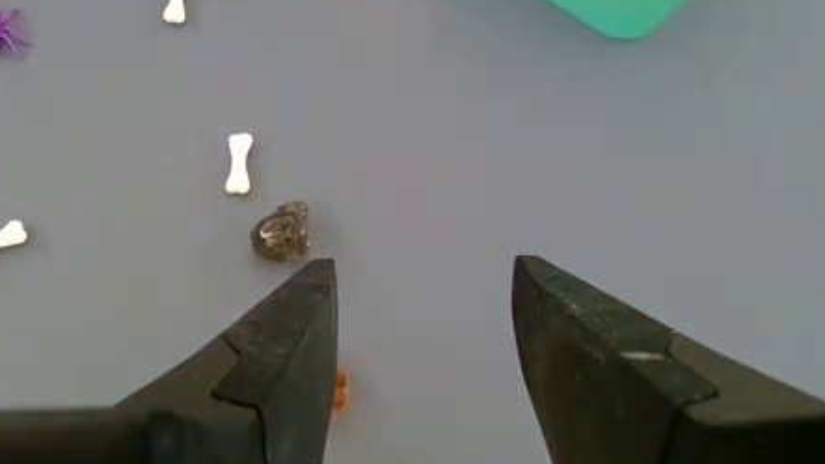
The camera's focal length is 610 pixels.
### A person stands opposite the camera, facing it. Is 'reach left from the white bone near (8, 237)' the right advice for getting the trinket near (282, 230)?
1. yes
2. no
1. yes

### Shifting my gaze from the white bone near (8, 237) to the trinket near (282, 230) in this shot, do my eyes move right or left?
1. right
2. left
1. right

